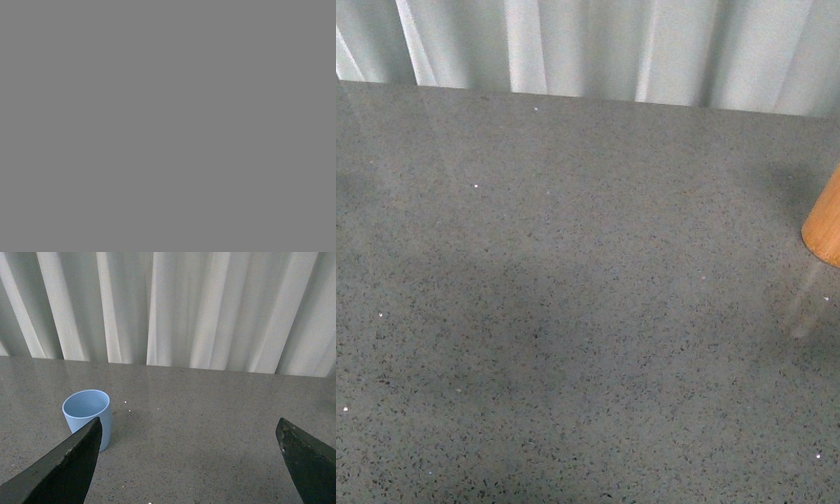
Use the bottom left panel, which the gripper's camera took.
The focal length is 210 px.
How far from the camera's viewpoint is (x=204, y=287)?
552 mm

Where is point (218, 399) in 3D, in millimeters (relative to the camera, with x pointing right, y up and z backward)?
(133, -48, -546)

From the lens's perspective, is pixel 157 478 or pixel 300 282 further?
pixel 300 282

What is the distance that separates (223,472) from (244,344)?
1.391ft

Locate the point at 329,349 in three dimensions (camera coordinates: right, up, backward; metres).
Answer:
(0.480, 0.092, -0.615)

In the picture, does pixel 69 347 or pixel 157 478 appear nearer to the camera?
pixel 157 478

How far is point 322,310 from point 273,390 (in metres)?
0.24

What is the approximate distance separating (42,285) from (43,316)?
0.09m

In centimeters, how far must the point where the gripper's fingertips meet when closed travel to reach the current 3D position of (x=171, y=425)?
36.7

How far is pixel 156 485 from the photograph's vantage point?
34.0 cm

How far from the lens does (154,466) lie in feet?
1.21

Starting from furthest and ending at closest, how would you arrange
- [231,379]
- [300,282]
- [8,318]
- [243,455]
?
[8,318] → [231,379] → [300,282] → [243,455]

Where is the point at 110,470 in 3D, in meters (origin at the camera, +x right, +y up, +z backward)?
(-0.098, -0.156, -0.361)

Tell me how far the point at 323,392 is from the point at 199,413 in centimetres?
37.9

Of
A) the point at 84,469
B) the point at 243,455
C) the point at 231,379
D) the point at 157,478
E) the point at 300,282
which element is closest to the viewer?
the point at 84,469

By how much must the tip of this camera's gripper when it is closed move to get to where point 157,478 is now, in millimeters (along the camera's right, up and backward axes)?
(-26, -143, -249)

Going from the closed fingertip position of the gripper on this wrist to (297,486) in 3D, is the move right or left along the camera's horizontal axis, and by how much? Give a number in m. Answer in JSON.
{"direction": "right", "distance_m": 0.045}

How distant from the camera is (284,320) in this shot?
1.868 feet

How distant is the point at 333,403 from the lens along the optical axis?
54.5 centimetres

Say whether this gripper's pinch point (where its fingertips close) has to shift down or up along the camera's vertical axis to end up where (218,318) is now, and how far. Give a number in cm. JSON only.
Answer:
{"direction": "up", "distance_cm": 19.7}

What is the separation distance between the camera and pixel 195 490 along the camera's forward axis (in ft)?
1.09

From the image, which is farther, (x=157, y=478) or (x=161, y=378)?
(x=161, y=378)

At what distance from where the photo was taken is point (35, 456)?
15.08 inches

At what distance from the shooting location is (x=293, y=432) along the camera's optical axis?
0.09m

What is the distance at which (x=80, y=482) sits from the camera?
0.263ft

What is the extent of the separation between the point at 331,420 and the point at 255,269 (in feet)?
1.34

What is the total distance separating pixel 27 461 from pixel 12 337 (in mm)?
543
